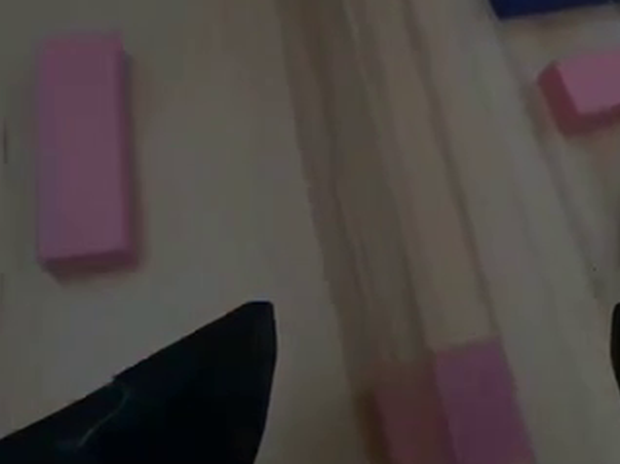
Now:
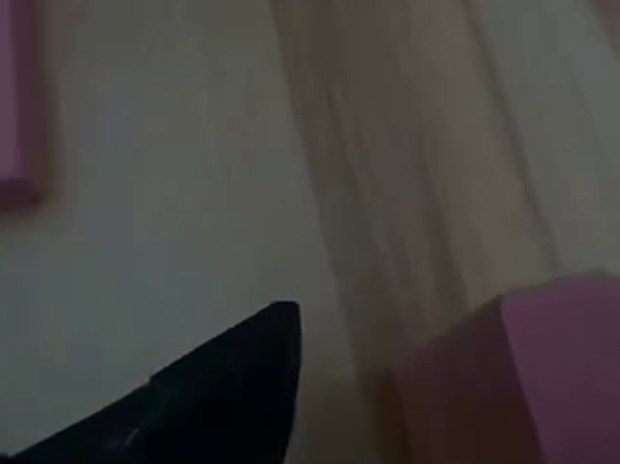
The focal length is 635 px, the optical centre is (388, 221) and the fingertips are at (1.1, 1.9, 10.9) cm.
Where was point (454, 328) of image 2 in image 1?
[420, 364]
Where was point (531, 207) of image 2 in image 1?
[479, 280]
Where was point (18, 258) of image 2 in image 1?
[117, 304]
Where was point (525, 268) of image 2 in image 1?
[473, 324]
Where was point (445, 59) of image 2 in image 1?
[421, 168]
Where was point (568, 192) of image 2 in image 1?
[506, 269]
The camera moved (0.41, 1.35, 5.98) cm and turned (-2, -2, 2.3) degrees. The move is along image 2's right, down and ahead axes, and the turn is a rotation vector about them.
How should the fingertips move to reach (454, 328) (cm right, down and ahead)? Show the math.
In image 1: (420, 364)
Lens distortion: small, but there's too little parallax to triangulate reliably
Depth by eye ~ 8.6 cm
Right of the camera = (x - centre x) * depth / focal length = (454 - 388) * 8.6 / 635 = 0.9 cm
Down from the camera = (y - centre y) * depth / focal length = (328 - 221) * 8.6 / 635 = 1.4 cm
Offset = (right, down, depth) - fingertips = (0.9, 1.4, 8.6) - (1.1, 1.9, 10.9) = (-0.2, -0.5, -2.3) cm
Between the fingers? maybe
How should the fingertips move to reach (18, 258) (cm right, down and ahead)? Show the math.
In image 1: (117, 304)
Lens distortion: small
Corrected for the turn = (117, 304) rotated by (2, 2, -2.3) degrees = (147, 291)
Parallax in x = 147 - 18 = 129 px
Pixels from centre = 147 - 388 = -241 px
Depth = (focal length * move right - pixels from centre * move ahead) / parallax = (635 * 0.41 - (-241) * 5.98) / 129 = (260.35 - (-1441.18)) / 129 = 1701.53 / 129 = 13.2 cm
Right of the camera = (x - centre x) * depth / focal length = (18 - 388) * 13.2 / 635 = -7.7 cm
Down from the camera = (y - centre y) * depth / focal length = (258 - 221) * 13.2 / 635 = 0.8 cm
Offset = (right, down, depth) - fingertips = (-7.7, 0.8, 13.2) - (1.1, 1.9, 10.9) = (-8.8, -1.1, 2.3) cm
Between the fingers? no
